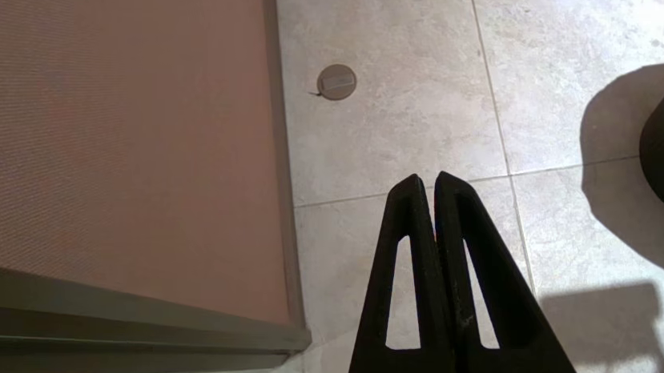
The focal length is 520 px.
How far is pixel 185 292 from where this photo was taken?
339 mm

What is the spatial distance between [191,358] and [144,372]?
51 mm

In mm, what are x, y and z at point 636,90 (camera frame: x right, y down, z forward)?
(437, -140, 720)

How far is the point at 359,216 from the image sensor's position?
2.335 feet

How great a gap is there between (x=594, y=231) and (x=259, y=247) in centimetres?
43.7

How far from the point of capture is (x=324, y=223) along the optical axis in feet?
2.35

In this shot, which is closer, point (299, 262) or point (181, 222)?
point (181, 222)

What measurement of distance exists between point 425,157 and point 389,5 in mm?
268

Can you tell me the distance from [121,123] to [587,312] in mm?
576

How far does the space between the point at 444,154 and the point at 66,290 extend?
583 mm

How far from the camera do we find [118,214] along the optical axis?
10.97 inches

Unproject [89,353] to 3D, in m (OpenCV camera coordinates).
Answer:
(-0.129, 0.089, 0.286)

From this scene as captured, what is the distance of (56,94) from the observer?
245 mm

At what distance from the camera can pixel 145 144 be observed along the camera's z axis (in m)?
0.32

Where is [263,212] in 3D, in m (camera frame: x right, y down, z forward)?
(-0.074, 0.029, 0.576)

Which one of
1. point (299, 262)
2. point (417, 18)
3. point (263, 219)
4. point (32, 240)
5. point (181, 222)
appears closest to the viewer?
point (32, 240)

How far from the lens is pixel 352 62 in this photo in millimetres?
804

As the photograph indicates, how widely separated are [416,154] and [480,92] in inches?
5.35

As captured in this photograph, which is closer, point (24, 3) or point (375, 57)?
point (24, 3)

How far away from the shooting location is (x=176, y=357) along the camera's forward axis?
36.8 cm

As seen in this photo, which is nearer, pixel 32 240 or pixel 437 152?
pixel 32 240

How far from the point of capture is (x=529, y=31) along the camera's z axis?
2.560 ft

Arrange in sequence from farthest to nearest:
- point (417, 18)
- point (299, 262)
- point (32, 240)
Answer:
point (417, 18)
point (299, 262)
point (32, 240)
